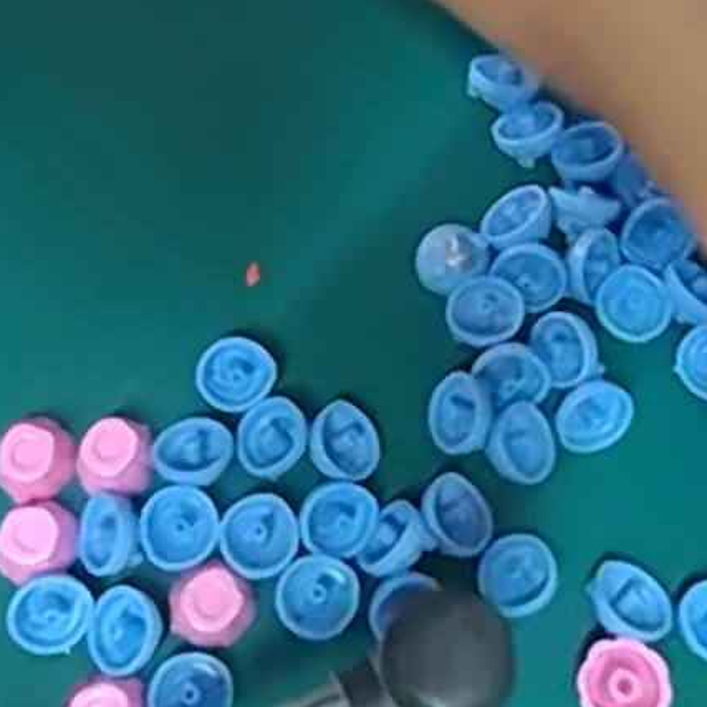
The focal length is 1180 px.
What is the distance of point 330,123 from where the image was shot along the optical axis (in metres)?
0.329

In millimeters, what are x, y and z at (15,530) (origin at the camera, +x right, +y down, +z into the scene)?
(-80, 42, 277)

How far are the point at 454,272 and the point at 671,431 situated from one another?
0.222 feet

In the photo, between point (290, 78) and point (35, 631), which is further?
point (290, 78)

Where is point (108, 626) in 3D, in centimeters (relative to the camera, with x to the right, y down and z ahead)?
(-5.8, 6.4, 28.2)

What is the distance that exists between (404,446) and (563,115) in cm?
10.0

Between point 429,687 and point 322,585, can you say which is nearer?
point 429,687

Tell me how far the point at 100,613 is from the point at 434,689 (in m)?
0.104

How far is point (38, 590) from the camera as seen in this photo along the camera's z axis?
0.282 meters

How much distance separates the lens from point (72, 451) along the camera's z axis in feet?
0.971

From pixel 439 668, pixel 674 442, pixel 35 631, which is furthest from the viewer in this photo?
pixel 674 442

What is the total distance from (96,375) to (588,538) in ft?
0.425

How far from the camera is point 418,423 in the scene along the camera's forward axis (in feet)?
0.993

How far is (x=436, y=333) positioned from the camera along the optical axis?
31.3cm

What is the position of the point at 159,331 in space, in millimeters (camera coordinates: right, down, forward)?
(-51, -6, 309)

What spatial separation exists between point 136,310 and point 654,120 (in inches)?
5.59

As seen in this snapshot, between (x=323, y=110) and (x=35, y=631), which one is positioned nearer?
(x=35, y=631)

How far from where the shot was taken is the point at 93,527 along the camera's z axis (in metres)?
0.288

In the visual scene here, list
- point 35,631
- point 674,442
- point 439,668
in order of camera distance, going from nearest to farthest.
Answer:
point 439,668 < point 35,631 < point 674,442

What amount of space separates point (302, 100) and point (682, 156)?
0.125 m

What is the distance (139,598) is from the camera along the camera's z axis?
11.12 inches

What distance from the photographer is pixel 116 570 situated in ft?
0.928

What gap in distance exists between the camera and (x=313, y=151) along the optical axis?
32.8cm
